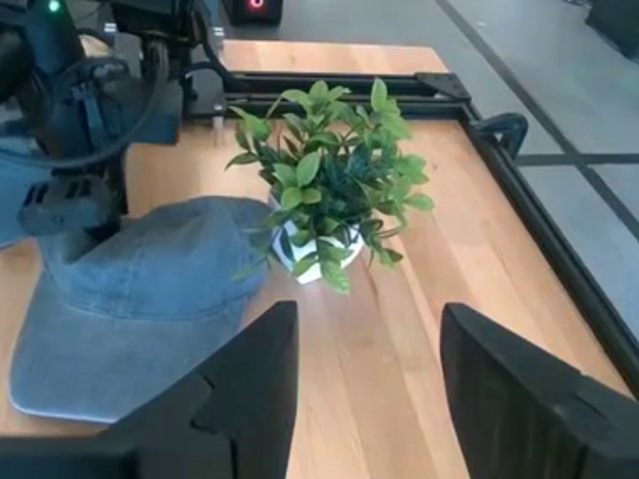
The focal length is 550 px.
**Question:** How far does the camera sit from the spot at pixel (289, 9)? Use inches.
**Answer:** 123.5

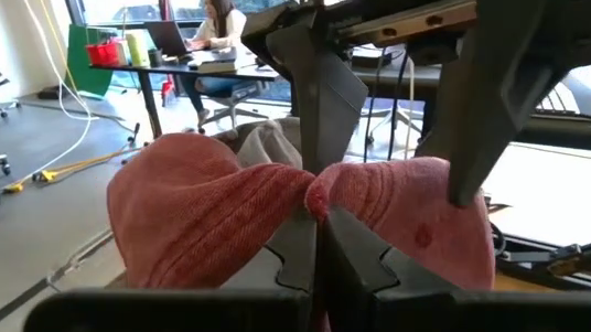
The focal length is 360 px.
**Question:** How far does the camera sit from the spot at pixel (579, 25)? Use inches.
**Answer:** 5.0

